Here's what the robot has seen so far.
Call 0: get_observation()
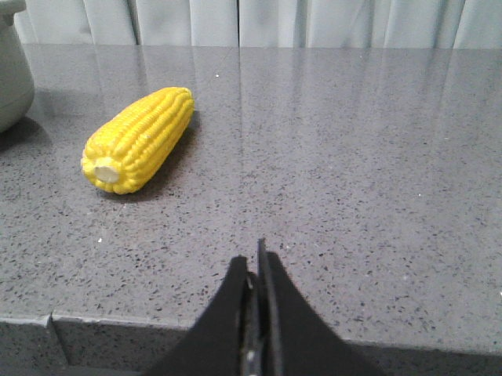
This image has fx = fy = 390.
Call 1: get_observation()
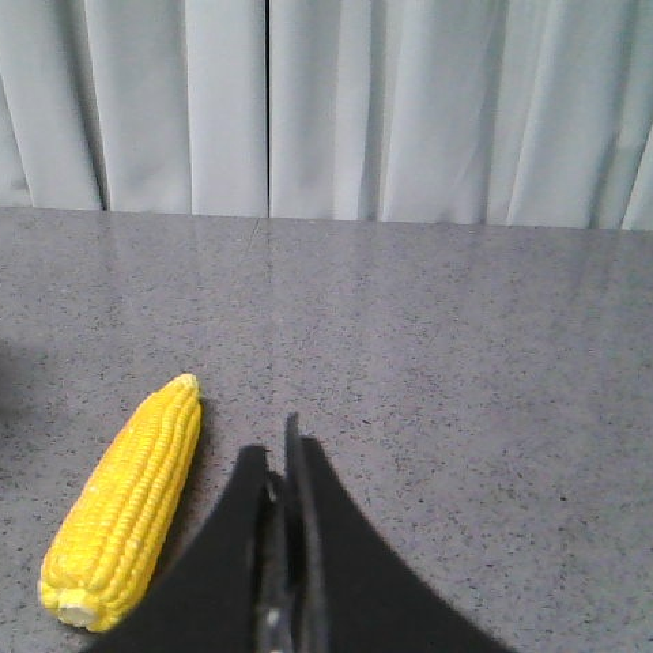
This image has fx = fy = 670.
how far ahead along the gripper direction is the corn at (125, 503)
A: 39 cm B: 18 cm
B
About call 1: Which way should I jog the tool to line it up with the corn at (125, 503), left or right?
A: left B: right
A
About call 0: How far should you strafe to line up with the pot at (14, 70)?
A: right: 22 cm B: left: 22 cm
B
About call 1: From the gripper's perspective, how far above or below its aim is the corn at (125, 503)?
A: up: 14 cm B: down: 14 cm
B
